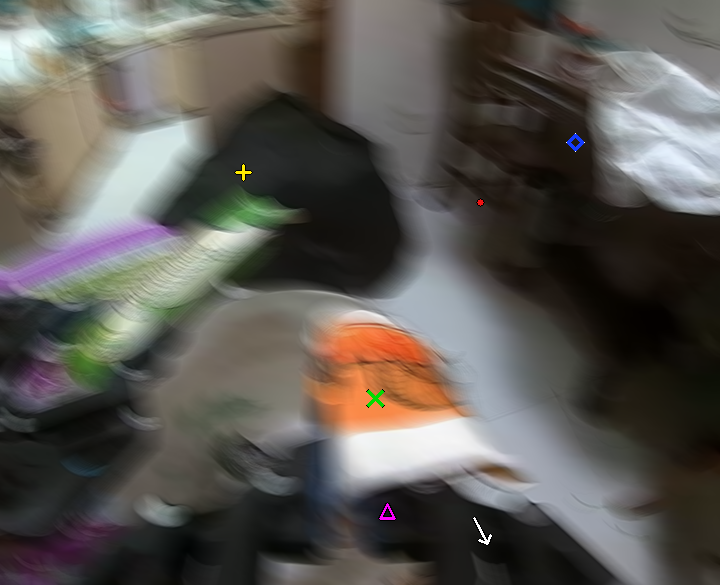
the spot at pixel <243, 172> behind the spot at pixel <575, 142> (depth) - 47.6 cm
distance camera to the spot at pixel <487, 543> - 6.1 cm
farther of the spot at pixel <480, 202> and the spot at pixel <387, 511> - the spot at pixel <480, 202>
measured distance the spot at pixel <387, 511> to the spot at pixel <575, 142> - 74.3 cm
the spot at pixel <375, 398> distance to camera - 10.0 cm
